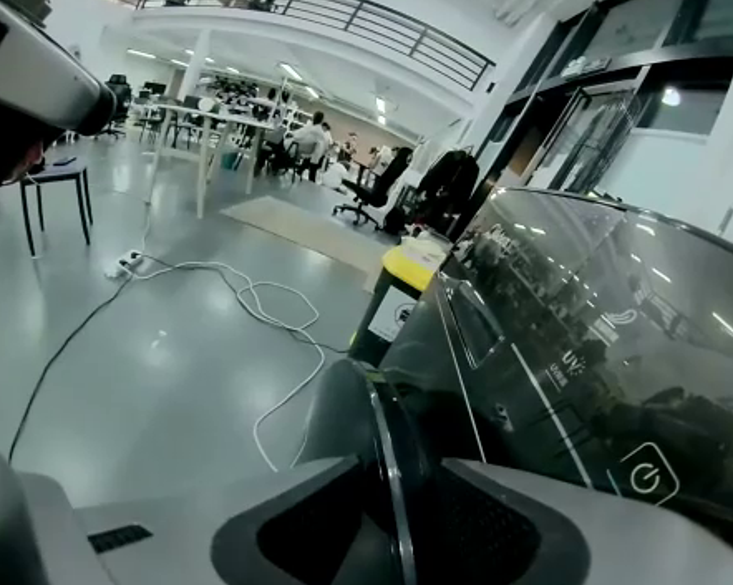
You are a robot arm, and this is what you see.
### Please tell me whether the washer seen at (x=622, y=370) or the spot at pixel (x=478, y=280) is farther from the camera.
spot at pixel (x=478, y=280)

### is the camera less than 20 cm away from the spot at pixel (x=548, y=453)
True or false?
True

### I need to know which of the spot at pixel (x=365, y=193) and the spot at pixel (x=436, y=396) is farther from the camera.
spot at pixel (x=365, y=193)

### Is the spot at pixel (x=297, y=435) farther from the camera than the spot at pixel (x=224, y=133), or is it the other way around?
spot at pixel (x=224, y=133)

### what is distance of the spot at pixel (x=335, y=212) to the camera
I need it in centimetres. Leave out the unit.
334.6

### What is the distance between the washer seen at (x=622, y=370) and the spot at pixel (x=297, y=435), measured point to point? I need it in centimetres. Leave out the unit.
87.5

